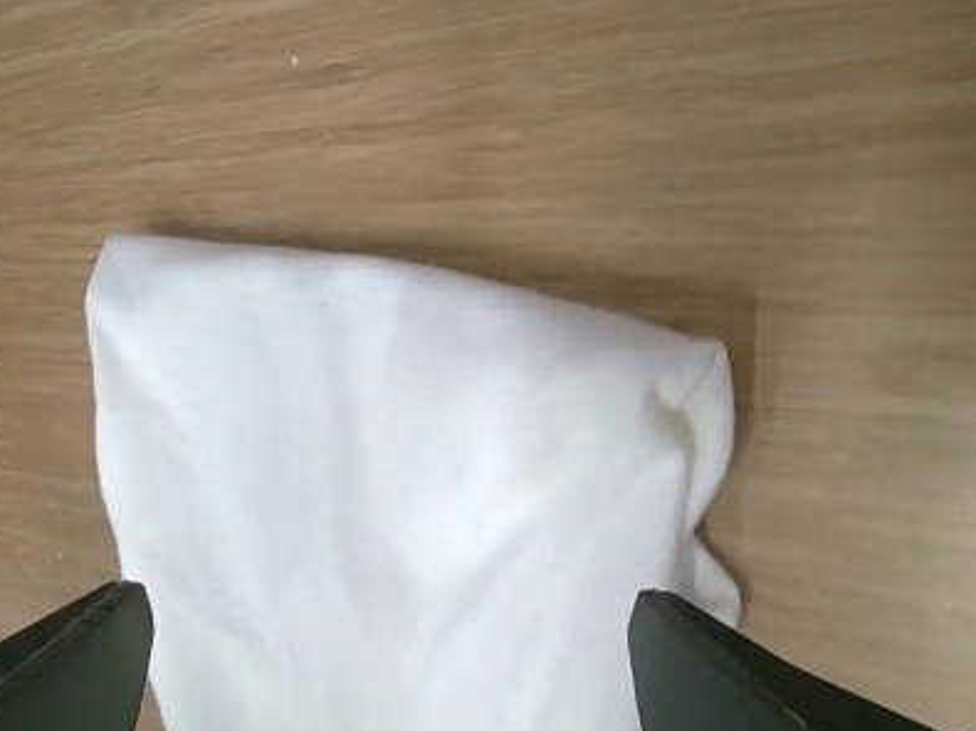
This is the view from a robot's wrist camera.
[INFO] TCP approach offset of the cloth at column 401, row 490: 0.094 m
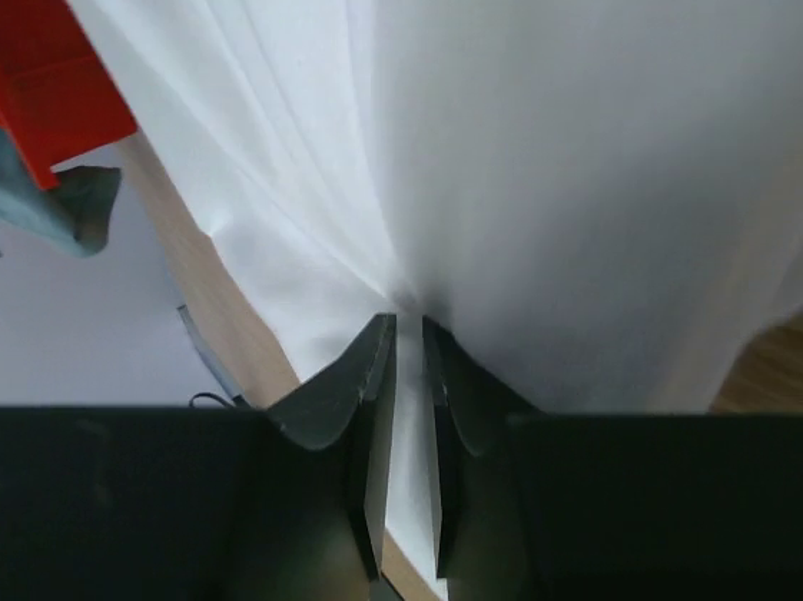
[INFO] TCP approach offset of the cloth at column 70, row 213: 0.217 m
